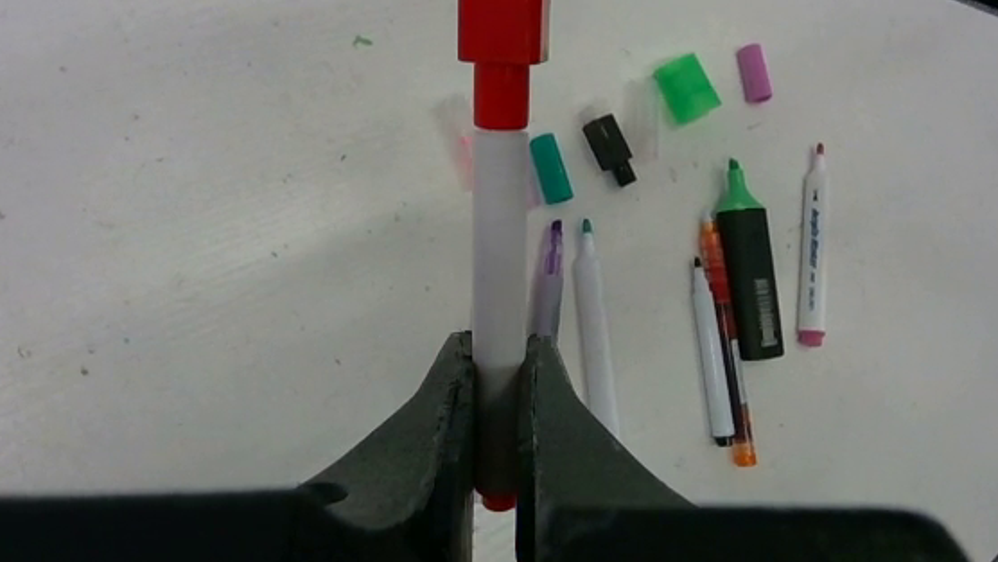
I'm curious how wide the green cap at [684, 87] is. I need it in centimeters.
2.3 cm
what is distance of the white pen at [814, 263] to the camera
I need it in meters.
0.367 m
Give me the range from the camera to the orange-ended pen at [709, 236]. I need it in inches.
13.5 in
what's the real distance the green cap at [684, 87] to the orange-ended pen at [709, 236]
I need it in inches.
3.0 in
